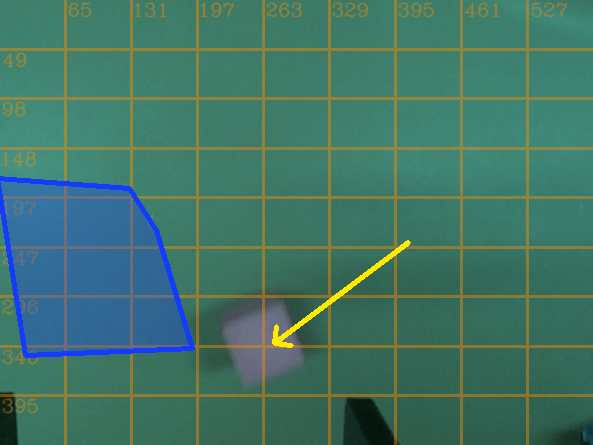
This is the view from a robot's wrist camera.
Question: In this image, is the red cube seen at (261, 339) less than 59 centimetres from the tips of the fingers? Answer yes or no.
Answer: yes

